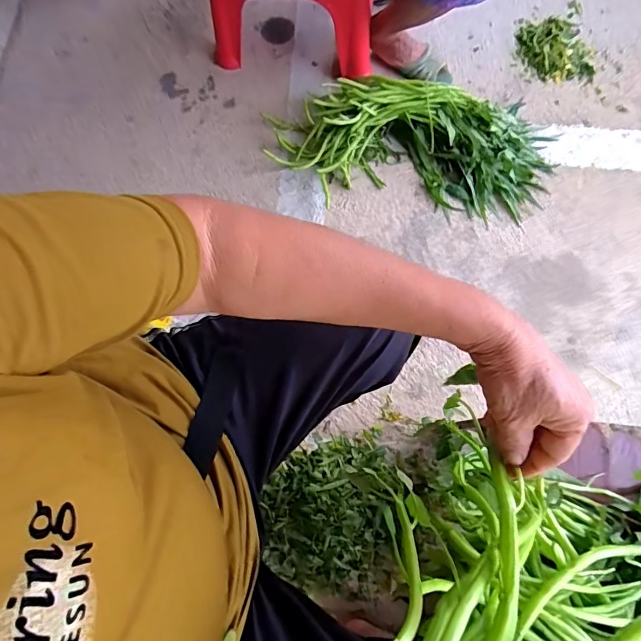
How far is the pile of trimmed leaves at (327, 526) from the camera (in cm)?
82.4
